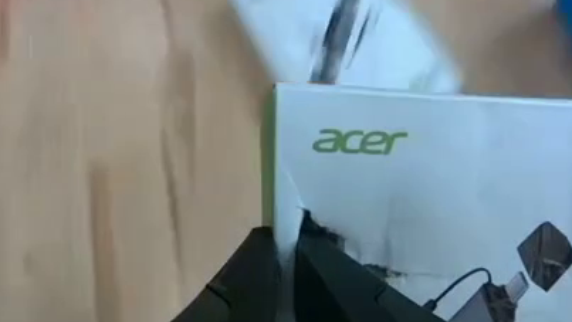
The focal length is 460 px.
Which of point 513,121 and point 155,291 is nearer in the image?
point 513,121

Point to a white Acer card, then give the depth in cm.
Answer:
(452, 220), 10.5 cm

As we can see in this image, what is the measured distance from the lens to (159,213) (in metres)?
0.237

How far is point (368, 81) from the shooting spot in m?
0.246

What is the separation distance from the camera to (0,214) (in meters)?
0.237

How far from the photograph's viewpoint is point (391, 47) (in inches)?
9.99

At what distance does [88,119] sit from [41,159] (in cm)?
3.4

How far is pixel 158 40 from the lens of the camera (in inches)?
10.81

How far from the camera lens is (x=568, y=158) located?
10.9 cm

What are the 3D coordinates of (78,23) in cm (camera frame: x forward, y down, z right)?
(28.0, -8.6, -12.9)

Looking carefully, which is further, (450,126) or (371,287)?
(450,126)

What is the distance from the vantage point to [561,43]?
27.1cm

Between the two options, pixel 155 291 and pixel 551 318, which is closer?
pixel 551 318

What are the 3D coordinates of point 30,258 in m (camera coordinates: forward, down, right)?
(0.229, 0.051, -0.133)

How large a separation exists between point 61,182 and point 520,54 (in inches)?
10.35

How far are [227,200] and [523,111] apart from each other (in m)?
0.160

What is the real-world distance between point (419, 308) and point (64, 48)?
27.1 centimetres

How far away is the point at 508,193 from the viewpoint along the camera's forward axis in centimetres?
10.7
